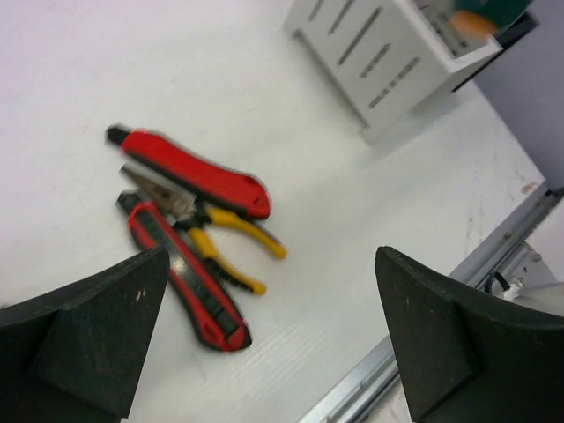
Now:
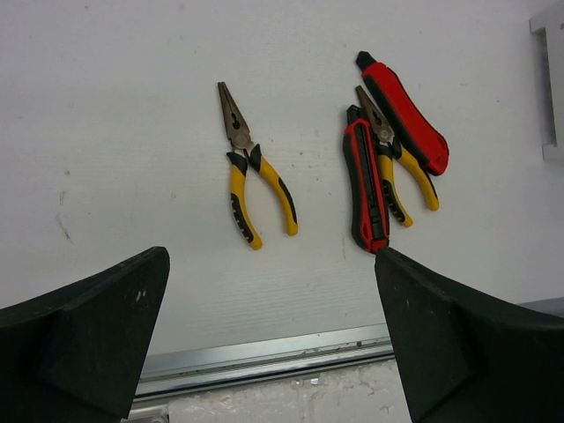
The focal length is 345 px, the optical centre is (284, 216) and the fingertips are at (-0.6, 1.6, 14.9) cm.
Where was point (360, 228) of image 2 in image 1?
[203, 332]
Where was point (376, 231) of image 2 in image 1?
[226, 322]
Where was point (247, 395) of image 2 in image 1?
out of view
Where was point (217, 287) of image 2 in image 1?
out of view
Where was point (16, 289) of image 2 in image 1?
out of view
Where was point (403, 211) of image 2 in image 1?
[246, 281]
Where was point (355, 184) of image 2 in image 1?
[171, 282]
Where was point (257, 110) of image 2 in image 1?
out of view
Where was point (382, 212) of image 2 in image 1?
[221, 297]
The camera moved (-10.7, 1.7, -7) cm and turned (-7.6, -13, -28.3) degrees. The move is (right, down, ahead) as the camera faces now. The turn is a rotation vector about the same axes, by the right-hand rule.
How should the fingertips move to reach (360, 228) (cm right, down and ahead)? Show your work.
Match in image 1: (203, 332)
Lens distortion: small
Without the rotation = (203, 332) rotated by (7.6, 13, 28.3) degrees = (250, 251)
Shift in x = 250 − 360 = -110 px
Pixels from centre = 250 − 284 = -34 px
Depth = (focal length × move right − pixels from centre × move ahead) / shift = (345 × (-10.7) − (-34) × (-7)) / (-110) = (-3691.5 − 238) / (-110) = -3929.5 / (-110) = 35.7 cm
Right of the camera = (x − centre x) × depth / focal length = (360 − 284) × 35.7 / 345 = 7.9 cm
Down from the camera = (y − centre y) × depth / focal length = (228 − 216) × 35.7 / 345 = 1.2 cm
From the fingertips = (right, down, depth) − fingertips = (7.9, 1.2, 35.7) − (-0.6, 1.6, 14.9) = (8.5, -0.4, 20.8) cm
Would the fingertips close on that exact spot? no
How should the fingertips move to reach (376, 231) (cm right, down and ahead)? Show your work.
Match in image 1: (226, 322)
Lens distortion: small
Without the rotation = (226, 322) rotated by (7.6, 13, 28.3) degrees = (272, 254)
Shift in x = 272 − 376 = -104 px
Pixels from centre = 272 − 284 = -12 px
Depth = (focal length × move right − pixels from centre × move ahead) / shift = (345 × (-10.7) − (-12) × (-7)) / (-104) = (-3691.5 − 84) / (-104) = -3775.5 / (-104) = 36.3 cm
Right of the camera = (x − centre x) × depth / focal length = (376 − 284) × 36.3 / 345 = 9.7 cm
Down from the camera = (y − centre y) × depth / focal length = (231 − 216) × 36.3 / 345 = 1.6 cm
From the fingertips = (right, down, depth) − fingertips = (9.7, 1.6, 36.3) − (-0.6, 1.6, 14.9) = (10.3, 0.0, 21.4) cm
Would the fingertips close on that exact spot? no
